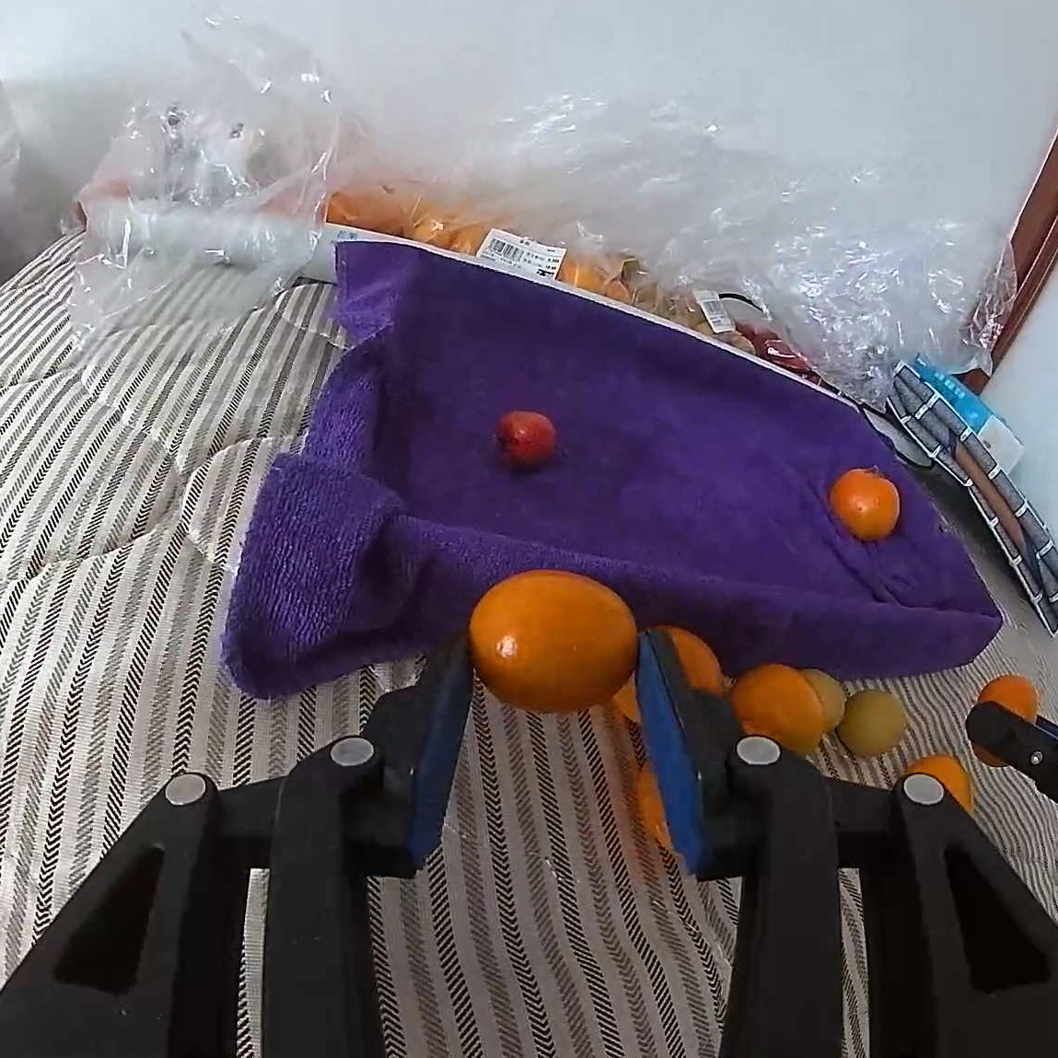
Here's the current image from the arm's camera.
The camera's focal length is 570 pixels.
Viewing this photo the right way up, on which side of the smooth oval orange fruit near column 553, row 640 does the tangerine near column 866, row 498 appear: right or left?
Right.
If a caption for this image read 'the tangerine near column 866, row 498 is on the left, the smooth oval orange fruit near column 553, row 640 is on the right', would the caption contain an error?
Yes.
If the camera focused exactly on the smooth oval orange fruit near column 553, row 640, would the small red fruit near column 528, row 436 be blurred because it lies behind the focus or in front of the focus?
Behind the focus.
Would the tangerine near column 866, row 498 need a longer hook than the smooth oval orange fruit near column 553, row 640 to pull it in to the camera?
Yes.
